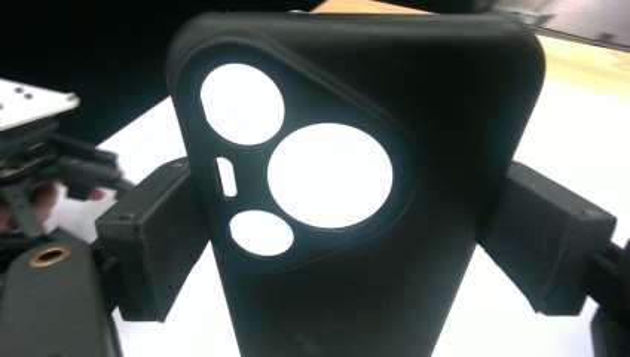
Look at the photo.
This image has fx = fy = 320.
Prompt: Estimate the depth separation of pixel <559, 139> relative to pixel <531, 186>. I need it in m. Round it.
Response: Around 0.22 metres

Prompt: Say the depth of pixel <326, 341>. I need it in m. Round it.
Response: Around 0.11 metres

Prompt: Find the distance between pixel <403, 222> and pixel <531, 186>. I need it in m. Round it.
Response: Around 0.03 metres

Prompt: Which has the larger distance to the camera, pixel <164, 110> or pixel <397, 295>?
Response: Pixel <164, 110>

Prompt: What's the z-distance of pixel <403, 222> from the camera? I need it in m. Round it.
Response: Around 0.08 metres

Prompt: Would you say pixel <366, 49> sits under 0.04 metres away from the camera? Yes or no?
Response: No

